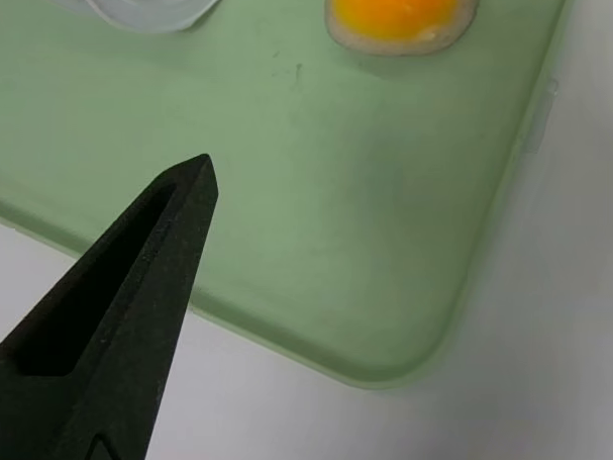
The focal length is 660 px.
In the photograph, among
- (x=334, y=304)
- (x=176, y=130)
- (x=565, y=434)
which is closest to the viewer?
(x=565, y=434)

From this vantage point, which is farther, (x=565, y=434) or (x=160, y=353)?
(x=565, y=434)

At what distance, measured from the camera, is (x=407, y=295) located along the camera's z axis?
0.261 metres

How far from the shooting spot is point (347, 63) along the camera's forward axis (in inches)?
11.23

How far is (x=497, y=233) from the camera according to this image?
250mm

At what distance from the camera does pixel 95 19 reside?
349 mm

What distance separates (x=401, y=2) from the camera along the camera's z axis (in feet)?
0.781

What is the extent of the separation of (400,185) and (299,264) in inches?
2.15

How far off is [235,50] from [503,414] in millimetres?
199

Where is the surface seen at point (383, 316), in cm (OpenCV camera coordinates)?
(3.2, 3.5, 26.4)

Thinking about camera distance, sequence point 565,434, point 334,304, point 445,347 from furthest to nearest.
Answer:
1. point 334,304
2. point 445,347
3. point 565,434

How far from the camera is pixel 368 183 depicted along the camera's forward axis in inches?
10.80

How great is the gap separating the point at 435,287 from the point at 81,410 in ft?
0.649

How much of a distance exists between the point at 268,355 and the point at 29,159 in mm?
166

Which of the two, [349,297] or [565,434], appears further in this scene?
[349,297]

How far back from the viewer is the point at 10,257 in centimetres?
35.1

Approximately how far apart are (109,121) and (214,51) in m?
0.064

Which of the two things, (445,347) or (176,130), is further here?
(176,130)

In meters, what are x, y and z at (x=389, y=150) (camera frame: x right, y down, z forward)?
(0.035, -0.033, 0.272)

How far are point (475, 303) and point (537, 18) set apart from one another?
4.64 inches

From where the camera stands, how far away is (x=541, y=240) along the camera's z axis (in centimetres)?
24.2

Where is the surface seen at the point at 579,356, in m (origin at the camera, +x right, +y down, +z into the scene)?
(0.100, 0.047, 0.231)

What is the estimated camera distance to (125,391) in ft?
0.276
